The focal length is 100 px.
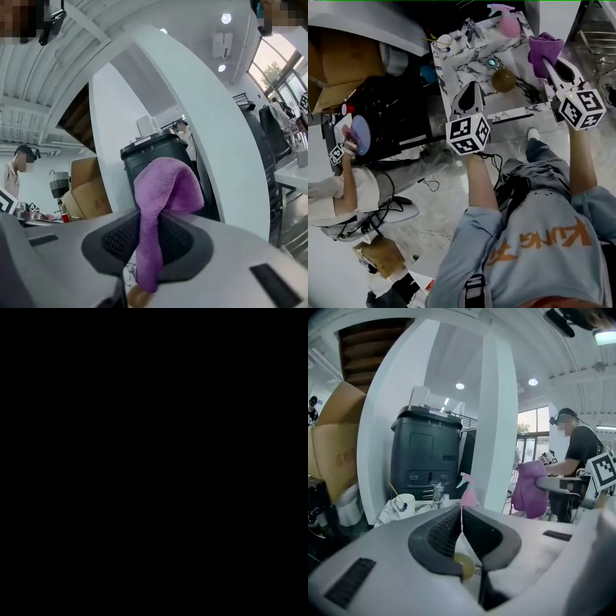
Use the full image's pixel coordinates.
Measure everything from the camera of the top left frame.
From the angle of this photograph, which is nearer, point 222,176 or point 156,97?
point 222,176

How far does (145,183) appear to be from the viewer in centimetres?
10.5

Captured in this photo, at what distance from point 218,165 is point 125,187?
882 millimetres

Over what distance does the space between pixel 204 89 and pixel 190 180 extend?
44.0 cm

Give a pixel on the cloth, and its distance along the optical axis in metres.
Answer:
(159,202), 0.095 metres

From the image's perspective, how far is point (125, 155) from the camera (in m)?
0.778

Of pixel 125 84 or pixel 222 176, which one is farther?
pixel 125 84

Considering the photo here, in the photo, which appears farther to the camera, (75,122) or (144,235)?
(75,122)

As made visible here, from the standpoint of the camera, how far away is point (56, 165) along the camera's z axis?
2.216 meters

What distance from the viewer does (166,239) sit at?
0.259ft

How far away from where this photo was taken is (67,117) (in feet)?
5.338

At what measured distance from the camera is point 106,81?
148.8 cm

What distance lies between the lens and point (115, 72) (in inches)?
81.97

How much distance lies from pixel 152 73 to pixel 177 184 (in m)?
3.663

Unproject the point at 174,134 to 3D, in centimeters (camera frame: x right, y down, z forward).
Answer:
(14.7, -14.3, 70.6)

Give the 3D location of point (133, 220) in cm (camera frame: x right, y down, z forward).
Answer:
(-1.9, 6.2, 8.0)

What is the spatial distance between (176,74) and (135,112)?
76.54 inches

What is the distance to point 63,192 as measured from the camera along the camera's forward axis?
4.042 feet

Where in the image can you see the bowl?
(138, 297)
